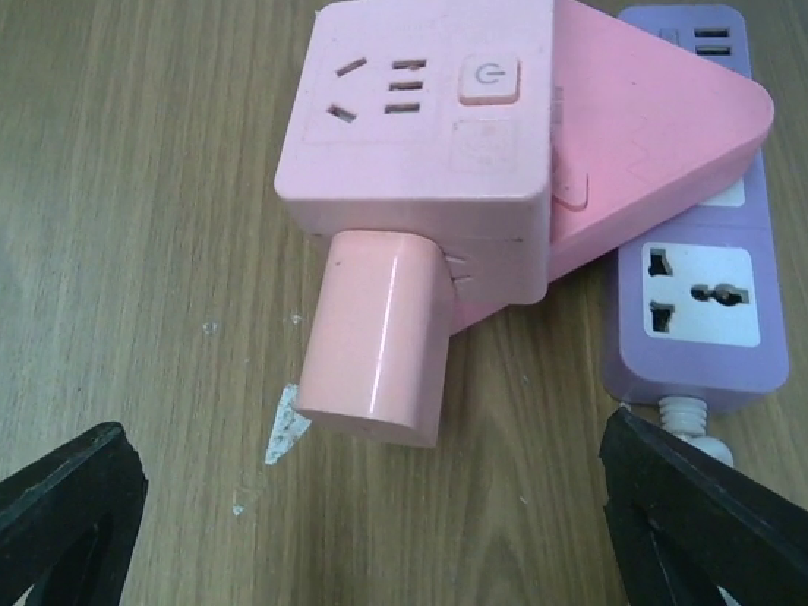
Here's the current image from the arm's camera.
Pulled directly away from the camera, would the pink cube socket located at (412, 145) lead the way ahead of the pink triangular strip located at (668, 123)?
no
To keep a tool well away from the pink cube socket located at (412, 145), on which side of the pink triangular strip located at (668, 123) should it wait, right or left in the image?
right
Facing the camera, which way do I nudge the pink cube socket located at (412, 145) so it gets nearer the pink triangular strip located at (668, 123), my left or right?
left
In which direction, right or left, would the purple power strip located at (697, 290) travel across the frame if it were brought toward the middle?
left
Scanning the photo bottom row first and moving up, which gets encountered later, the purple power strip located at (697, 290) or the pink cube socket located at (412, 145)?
the pink cube socket
